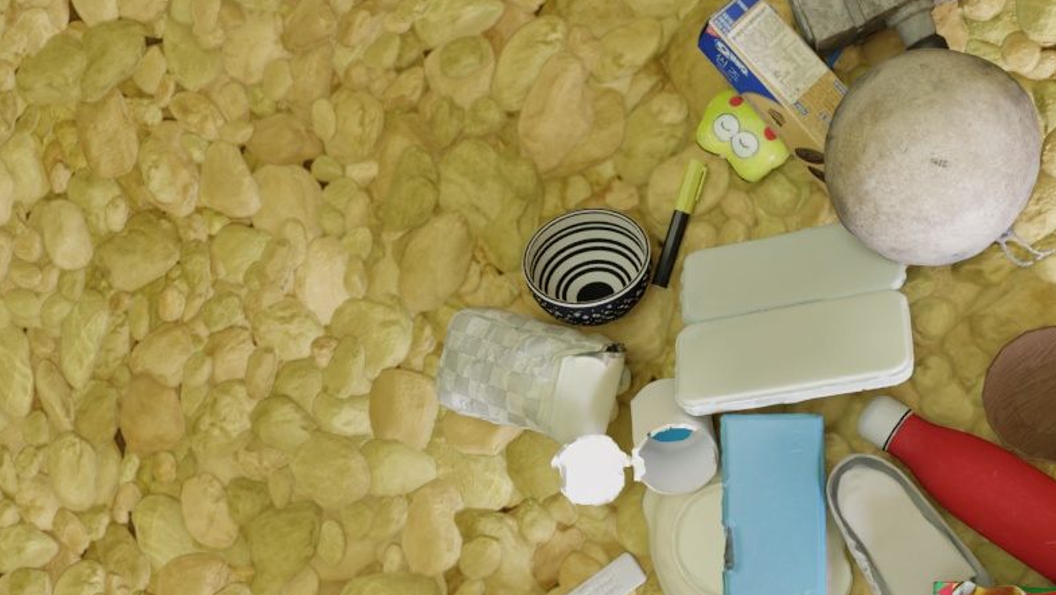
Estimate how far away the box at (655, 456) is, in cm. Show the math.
Edge pixels: (585, 506), (705, 417)
Actual span ≈ 13.5 cm
Span in pixels = √((705 - 585)² + (506 - 417)²) = 149 px
Focal length ≈ 1230 px
Distance from the camera = focal length × actual span / span in pixels = 1230 × 13.5 / 149 = 111.4 cm
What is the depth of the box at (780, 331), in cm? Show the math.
Edge pixels: (676, 338), (913, 337)
Actual span ≈ 20.7 cm
Span in pixels = √((913 - 676)² + (338 - 337)²) = 237 px
Distance from the camera = focal length × actual span / span in pixels = 1230 × 20.7 / 237 = 107.4 cm
